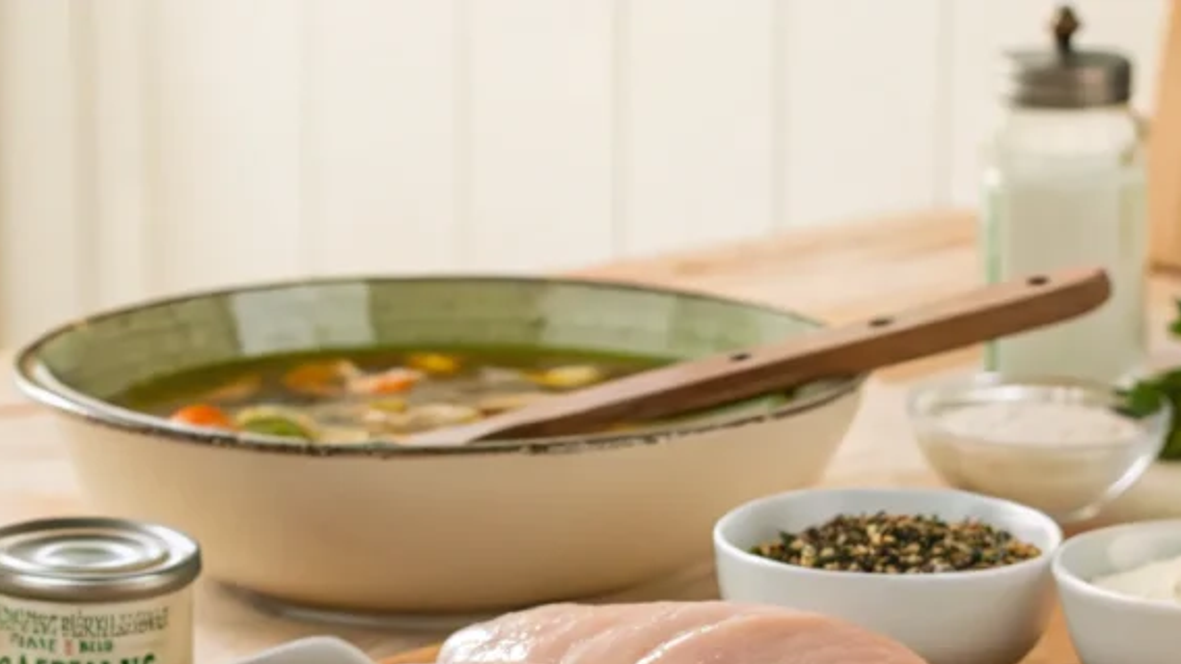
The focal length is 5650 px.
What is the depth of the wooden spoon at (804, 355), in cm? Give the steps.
Edge pixels: (421, 444), (1107, 274)
True size parallel to the image plane ≈ 23.6 cm
Size in pixels = √((1107 - 421)² + (444 - 274)²) = 707 px
Depth = focal length · true size / size in pixels = 5650 · 23.6 / 707 = 188.6 cm
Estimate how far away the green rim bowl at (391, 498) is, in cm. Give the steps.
Edge pixels: (20, 387), (866, 387)
True size parallel to the image plane ≈ 27.3 cm
Size in pixels = 866 - 20 = 846 px
Depth = focal length · true size / size in pixels = 5650 · 27.3 / 846 = 182.3 cm
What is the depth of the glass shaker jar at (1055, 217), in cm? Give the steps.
Edge pixels: (1064, 4), (1064, 380)
True size parallel to the image plane ≈ 14.5 cm
Size in pixels = 380 - 4 = 376 px
Depth = focal length · true size / size in pixels = 5650 · 14.5 / 376 = 217.9 cm
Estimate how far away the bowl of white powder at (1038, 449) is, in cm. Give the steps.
Edge pixels: (910, 395), (1144, 473)
True size parallel to the image plane ≈ 8.6 cm
Size in pixels = √((1144 - 910)² + (473 - 395)²) = 247 px
Depth = focal length · true size / size in pixels = 5650 · 8.6 / 247 = 196.7 cm
